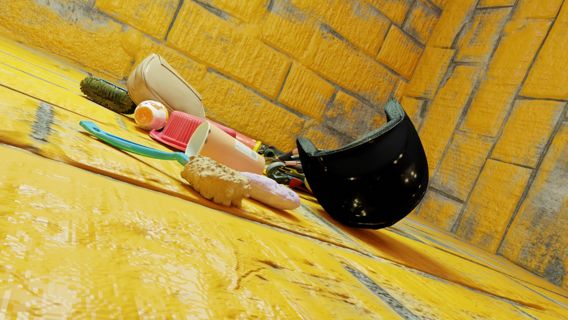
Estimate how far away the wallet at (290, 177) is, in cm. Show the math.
Opposite edges: (273, 175), (304, 182)
Real span ≈ 8.5 cm
Span in the image = √((304 − 273)² + (182 − 175)²) = 32 px
Focal length ≈ 410 px
Distance from the camera = focal length × real span / span in the image = 410 × 8.5 / 32 = 108.9 cm
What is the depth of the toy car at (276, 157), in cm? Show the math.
Opposite edges: (258, 149), (299, 159)
Real span ≈ 10.9 cm
Span in the image = √((299 − 258)² + (159 − 149)²) = 42 px
Distance from the camera = focal length × real span / span in the image = 410 × 10.9 / 42 = 106.4 cm
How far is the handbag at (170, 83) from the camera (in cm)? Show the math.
Opposite edges: (144, 59), (205, 118)
Real span ≈ 20.4 cm
Span in the image = √((205 − 144)² + (118 − 59)²) = 85 px
Distance from the camera = focal length × real span / span in the image = 410 × 20.4 / 85 = 98.4 cm
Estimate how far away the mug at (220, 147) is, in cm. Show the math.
Opposite edges: (189, 140), (265, 162)
Real span ≈ 13.6 cm
Span in the image = √((265 − 189)² + (162 − 140)²) = 79 px
Distance from the camera = focal length × real span / span in the image = 410 × 13.6 / 79 = 70.6 cm
